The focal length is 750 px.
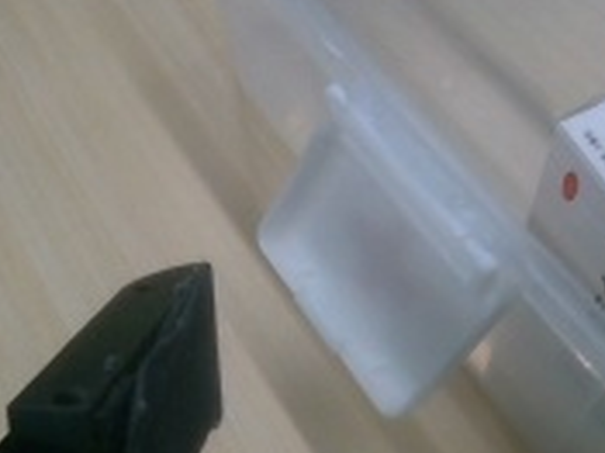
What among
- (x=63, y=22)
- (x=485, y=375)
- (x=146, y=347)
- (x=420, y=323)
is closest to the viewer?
(x=146, y=347)

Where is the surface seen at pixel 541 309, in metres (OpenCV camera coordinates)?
(0.051, 0.018, 0.154)

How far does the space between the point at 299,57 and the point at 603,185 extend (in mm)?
90

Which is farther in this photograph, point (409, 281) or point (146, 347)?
point (409, 281)

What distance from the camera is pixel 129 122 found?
1.026ft

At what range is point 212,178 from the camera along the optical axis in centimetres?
29.4

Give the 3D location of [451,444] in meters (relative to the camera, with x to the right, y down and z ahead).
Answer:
(0.047, 0.069, 0.232)

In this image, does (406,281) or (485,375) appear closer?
(406,281)

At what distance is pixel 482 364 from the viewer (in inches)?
9.55

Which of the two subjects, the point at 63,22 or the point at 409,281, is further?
the point at 63,22

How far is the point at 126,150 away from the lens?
0.306m

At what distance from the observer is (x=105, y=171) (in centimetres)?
30.2

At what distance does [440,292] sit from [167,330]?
99 millimetres

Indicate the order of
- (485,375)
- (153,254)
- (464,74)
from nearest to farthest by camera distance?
1. (485,375)
2. (153,254)
3. (464,74)

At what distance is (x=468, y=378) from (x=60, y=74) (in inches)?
8.30

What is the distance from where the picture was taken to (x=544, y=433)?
0.219m

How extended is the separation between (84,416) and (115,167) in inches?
9.59

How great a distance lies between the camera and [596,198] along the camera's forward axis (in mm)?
169

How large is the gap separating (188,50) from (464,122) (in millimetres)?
122

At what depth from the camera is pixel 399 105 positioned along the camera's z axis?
0.177 m

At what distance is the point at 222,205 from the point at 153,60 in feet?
0.265

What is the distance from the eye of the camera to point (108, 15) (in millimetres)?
344

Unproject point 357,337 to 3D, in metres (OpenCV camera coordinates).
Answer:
(0.015, 0.029, 0.192)
